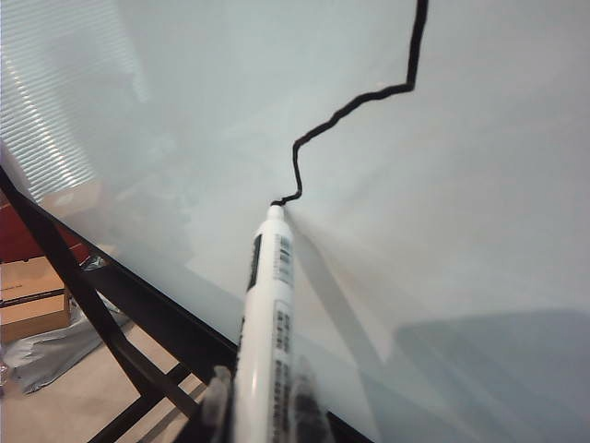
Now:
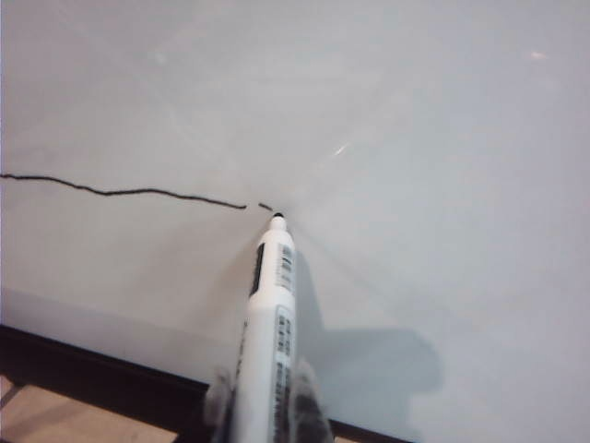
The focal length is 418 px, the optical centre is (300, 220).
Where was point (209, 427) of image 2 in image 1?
on the gripper
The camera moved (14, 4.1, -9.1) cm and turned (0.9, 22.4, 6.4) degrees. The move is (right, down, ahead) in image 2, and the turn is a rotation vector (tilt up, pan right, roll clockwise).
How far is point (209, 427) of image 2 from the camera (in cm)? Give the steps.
In image 1: it moves with the camera, so can't triangulate
Estimated depth ≈ 7.9 cm
